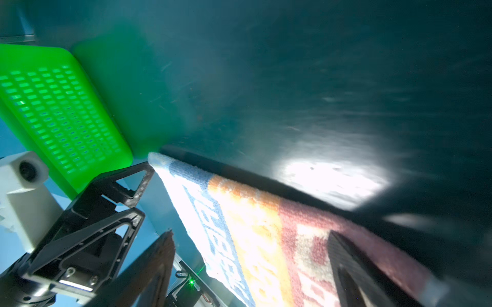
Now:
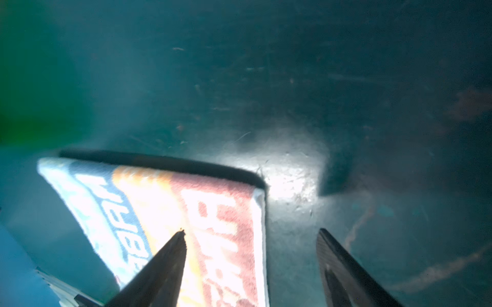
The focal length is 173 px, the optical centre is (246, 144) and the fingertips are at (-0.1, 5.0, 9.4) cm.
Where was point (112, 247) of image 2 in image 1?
[201, 237]
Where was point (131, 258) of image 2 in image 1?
[218, 253]
